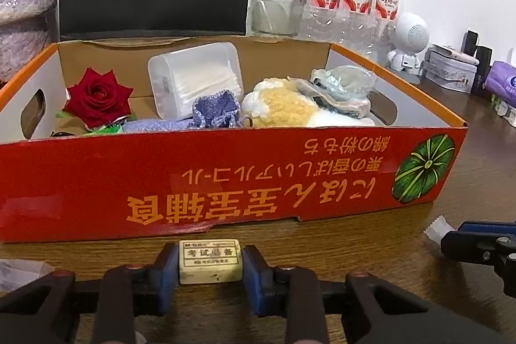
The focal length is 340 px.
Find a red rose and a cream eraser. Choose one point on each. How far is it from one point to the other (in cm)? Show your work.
Red rose: at (99, 96), depth ≈ 28.1 cm
Cream eraser: at (210, 261), depth ≈ 14.4 cm
Gap across the image ≈ 14.4 cm
Depth gap = 28.1 - 14.4 = 13.7 cm
Total distance = √(gap across the image² + depth gap²) = √(14.4² + 13.7²) = 19.9 cm
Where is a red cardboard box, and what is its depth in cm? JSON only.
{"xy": [205, 179], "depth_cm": 17.1}
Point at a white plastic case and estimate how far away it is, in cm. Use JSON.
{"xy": [196, 85], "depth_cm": 30.2}
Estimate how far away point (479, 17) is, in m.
0.55
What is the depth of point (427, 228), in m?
0.20
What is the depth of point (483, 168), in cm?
29.0
